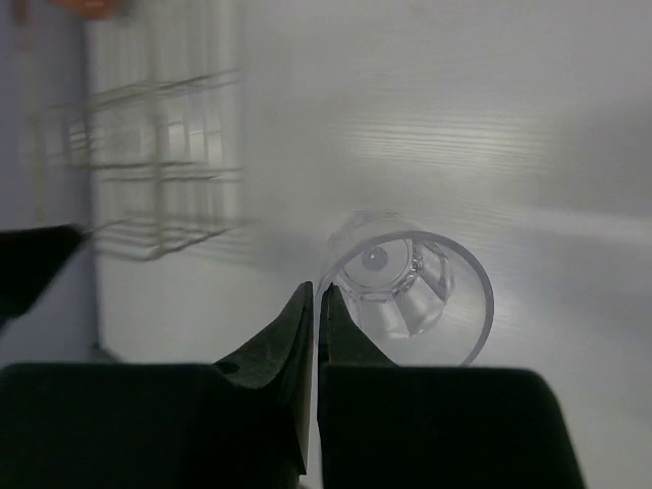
Question: 4.2 in — is the spot at pixel x=589, y=71 closer than that to the camera?
Answer: No.

Question: depth of the spot at pixel x=623, y=284
No need to be exact.
Answer: Around 10 in.

Question: Between the spot at pixel x=189, y=35 and the spot at pixel x=98, y=254, which is at greater depth?
Answer: The spot at pixel x=98, y=254.

Question: What's nearer the camera in this picture, the spot at pixel x=541, y=88 or the spot at pixel x=18, y=334?
Answer: The spot at pixel x=541, y=88.

Question: For this image, determine the depth of the spot at pixel x=623, y=302. No need to be exact.
Answer: Around 10 in.

